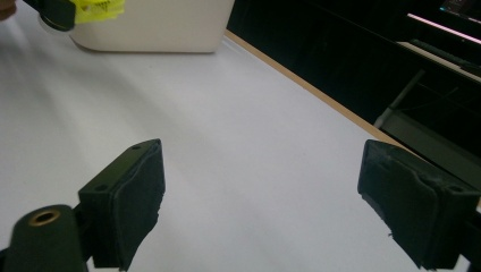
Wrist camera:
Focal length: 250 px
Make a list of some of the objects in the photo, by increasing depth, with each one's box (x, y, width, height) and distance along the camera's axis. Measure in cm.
1. white plastic bin: [70, 0, 165, 52]; 34.3 cm
2. black keyboard: [410, 39, 61, 27]; 114.0 cm

